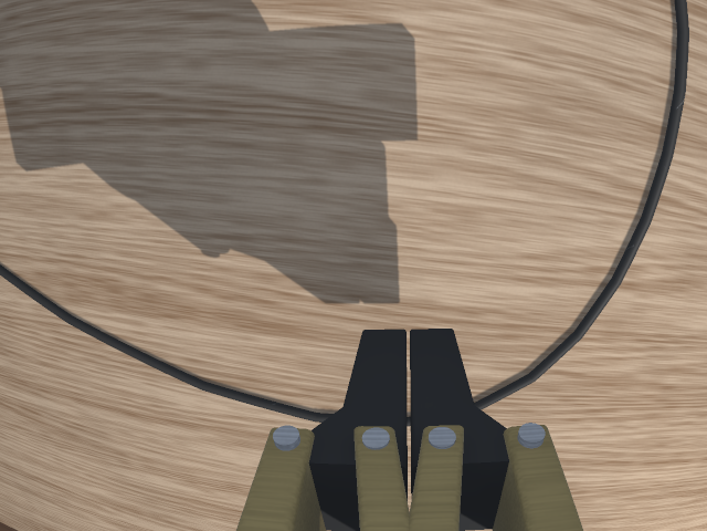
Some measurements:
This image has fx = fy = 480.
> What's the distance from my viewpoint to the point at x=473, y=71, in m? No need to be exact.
0.10
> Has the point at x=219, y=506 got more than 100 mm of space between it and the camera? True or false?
True
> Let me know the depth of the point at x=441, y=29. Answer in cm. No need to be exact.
10
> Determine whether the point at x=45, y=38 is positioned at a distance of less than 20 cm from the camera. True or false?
True
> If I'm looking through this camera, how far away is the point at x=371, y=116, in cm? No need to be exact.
11
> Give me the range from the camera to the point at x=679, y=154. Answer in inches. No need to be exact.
4
